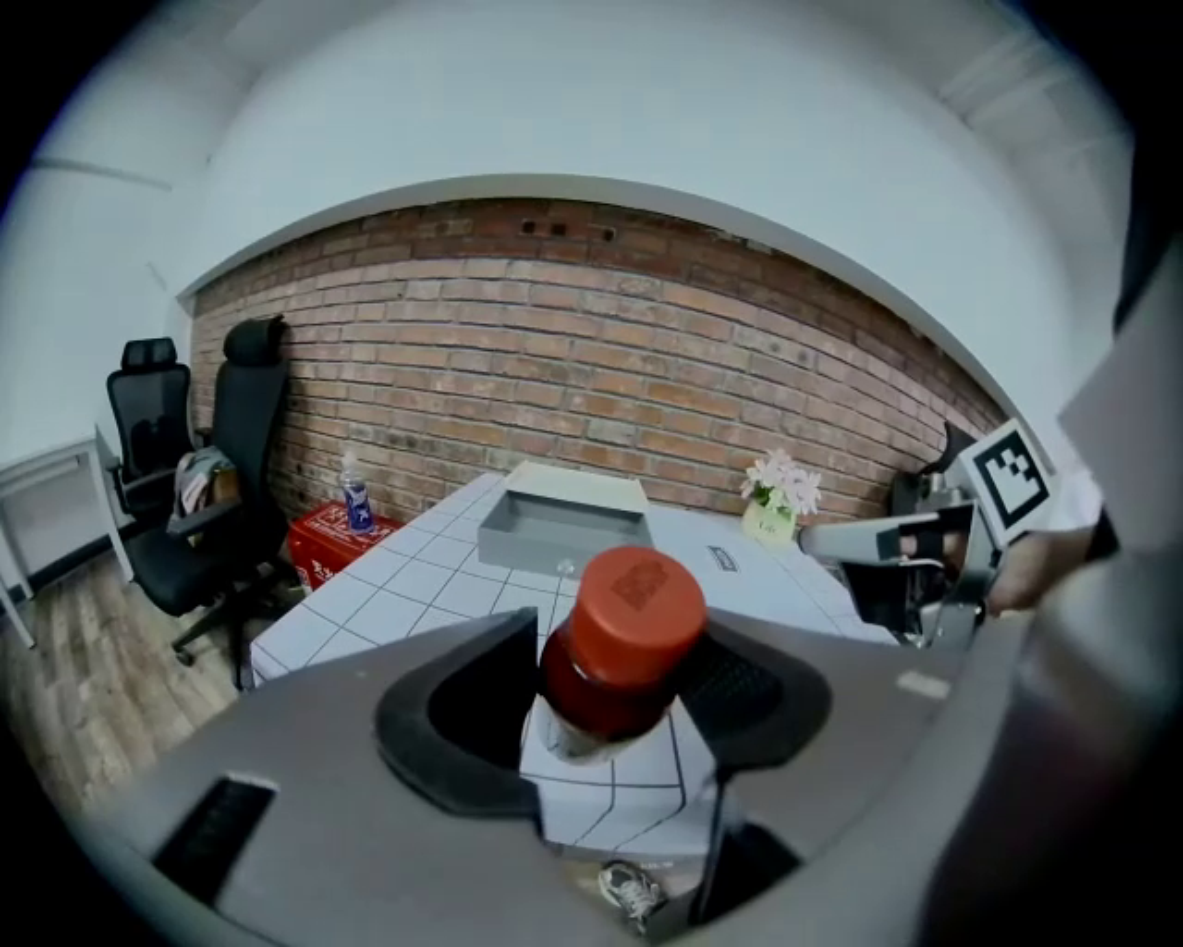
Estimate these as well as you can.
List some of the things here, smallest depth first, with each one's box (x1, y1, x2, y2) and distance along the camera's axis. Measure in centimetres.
gray box: [477, 492, 652, 577]; 45.1 cm
white flower pot: [743, 501, 797, 546]; 57.4 cm

